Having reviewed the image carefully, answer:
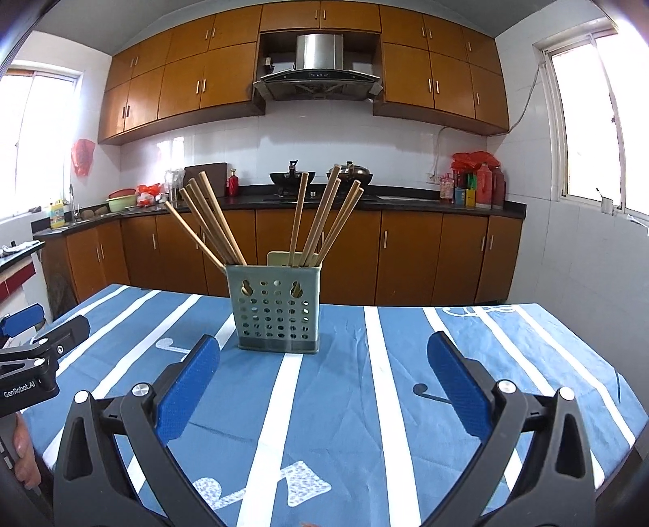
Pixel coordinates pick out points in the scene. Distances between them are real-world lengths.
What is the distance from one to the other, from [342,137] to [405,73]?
743mm

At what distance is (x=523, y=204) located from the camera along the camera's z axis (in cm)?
143.0

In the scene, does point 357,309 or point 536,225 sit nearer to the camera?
point 357,309

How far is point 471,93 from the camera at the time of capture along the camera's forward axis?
135.9 cm

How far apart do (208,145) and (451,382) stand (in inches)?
91.19

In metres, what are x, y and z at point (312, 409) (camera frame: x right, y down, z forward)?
(-0.014, 0.176, 0.265)

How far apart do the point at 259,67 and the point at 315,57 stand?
423 mm

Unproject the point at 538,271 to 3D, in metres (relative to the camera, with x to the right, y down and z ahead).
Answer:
(1.532, 0.057, 1.310)

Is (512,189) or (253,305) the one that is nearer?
(253,305)

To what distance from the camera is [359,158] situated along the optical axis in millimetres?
1894

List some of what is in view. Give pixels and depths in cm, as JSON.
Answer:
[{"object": "blue striped tablecloth", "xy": [390, 389], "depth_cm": 29.6}, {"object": "pale green perforated utensil holder", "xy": [278, 308], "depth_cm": 35.0}]

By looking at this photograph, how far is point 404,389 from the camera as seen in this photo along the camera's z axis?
0.29m

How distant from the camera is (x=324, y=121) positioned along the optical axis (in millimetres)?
1802

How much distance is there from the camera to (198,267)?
1561mm

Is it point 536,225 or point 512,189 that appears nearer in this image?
point 536,225

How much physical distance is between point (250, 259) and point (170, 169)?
3.970 ft

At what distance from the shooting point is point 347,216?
0.28 metres

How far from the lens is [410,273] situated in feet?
5.20
